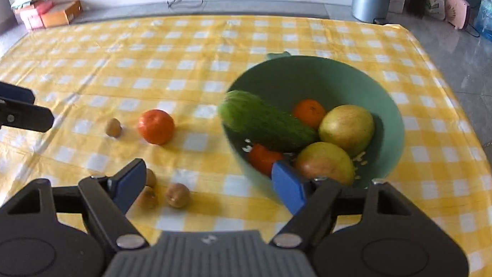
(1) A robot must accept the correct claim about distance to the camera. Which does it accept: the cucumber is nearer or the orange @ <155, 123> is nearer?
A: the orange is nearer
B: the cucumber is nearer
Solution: B
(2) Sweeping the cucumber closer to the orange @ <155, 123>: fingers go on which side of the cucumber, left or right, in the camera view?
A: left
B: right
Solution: B
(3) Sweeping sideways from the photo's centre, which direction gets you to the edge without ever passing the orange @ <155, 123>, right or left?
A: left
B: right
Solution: B
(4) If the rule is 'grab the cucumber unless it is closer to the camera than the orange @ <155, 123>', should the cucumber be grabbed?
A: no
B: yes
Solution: A
